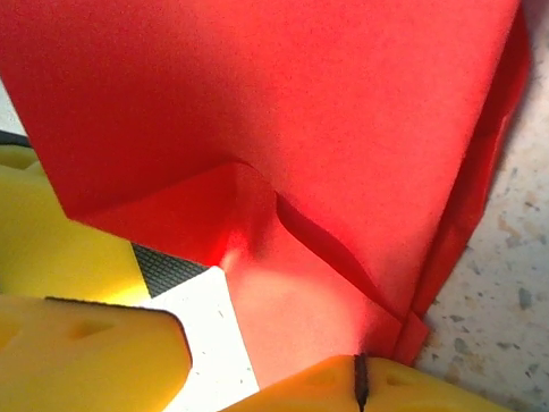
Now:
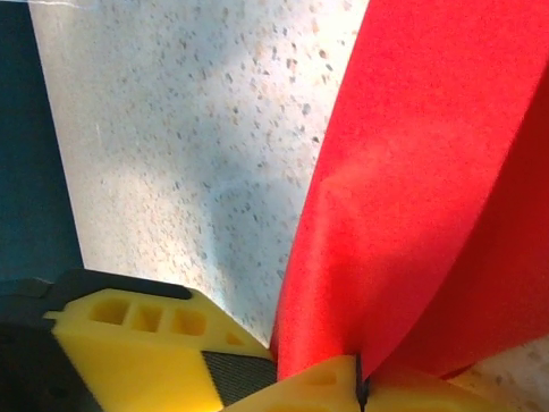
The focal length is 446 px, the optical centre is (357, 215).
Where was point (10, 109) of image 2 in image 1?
out of view
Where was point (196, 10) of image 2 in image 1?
out of view
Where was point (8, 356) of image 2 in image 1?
out of view
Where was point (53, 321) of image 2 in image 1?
out of view
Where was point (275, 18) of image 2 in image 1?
out of view
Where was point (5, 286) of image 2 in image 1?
out of view
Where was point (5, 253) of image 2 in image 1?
out of view
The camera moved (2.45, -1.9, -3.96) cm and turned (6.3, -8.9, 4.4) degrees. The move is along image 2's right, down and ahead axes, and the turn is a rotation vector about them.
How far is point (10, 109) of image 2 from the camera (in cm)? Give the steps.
In image 1: out of view, so can't triangulate
Depth ≈ 59.9 cm
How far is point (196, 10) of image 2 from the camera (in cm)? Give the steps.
In image 1: out of view, so can't triangulate
Depth ≈ 15.5 cm
